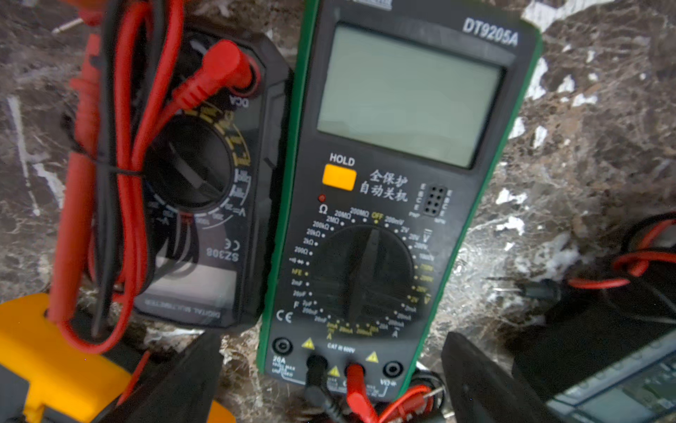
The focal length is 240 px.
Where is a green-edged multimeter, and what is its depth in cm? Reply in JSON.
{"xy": [414, 72], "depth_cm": 8.4}
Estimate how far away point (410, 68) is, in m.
0.084
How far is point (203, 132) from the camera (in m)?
0.086
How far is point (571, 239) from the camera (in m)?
0.125
